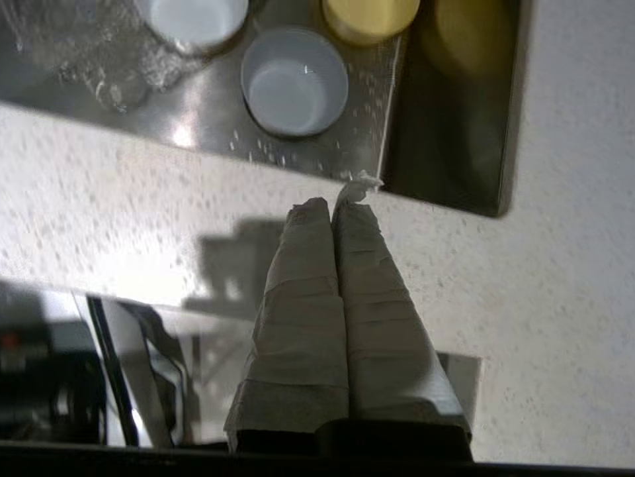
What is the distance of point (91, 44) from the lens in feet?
1.469

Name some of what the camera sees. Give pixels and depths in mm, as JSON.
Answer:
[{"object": "white counter", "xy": [61, 199], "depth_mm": 234}, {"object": "bluish-white bowl", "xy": [295, 83], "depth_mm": 504}]

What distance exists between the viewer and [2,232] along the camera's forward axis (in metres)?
0.223

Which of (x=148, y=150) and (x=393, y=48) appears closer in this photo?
(x=148, y=150)

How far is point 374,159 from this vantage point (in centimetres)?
54.0

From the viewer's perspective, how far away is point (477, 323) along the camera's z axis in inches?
11.96

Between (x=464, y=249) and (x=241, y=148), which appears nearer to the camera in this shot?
(x=464, y=249)

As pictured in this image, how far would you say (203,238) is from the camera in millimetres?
259

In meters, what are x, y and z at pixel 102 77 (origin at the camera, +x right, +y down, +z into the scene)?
(-0.235, -0.176, 0.449)

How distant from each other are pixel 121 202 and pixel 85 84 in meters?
0.285

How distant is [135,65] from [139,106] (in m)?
0.046

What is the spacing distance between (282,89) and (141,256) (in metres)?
0.321

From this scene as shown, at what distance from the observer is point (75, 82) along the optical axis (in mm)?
443

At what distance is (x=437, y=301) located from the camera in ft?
0.972

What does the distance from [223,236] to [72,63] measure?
331 millimetres

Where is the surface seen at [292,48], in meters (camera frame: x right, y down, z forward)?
(-0.030, -0.220, 0.494)

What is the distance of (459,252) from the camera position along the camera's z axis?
0.305m
